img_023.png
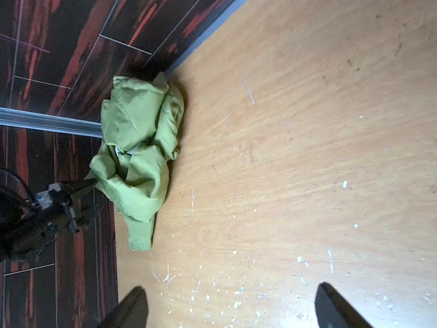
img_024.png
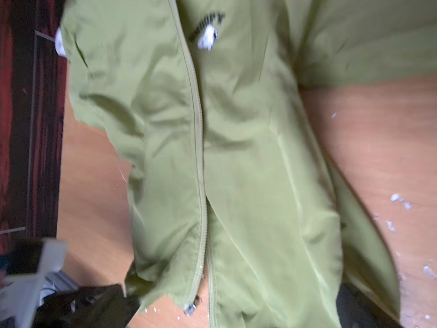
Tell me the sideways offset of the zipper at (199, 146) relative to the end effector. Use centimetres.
left by 3.3 cm
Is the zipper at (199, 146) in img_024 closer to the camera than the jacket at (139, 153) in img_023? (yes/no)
yes
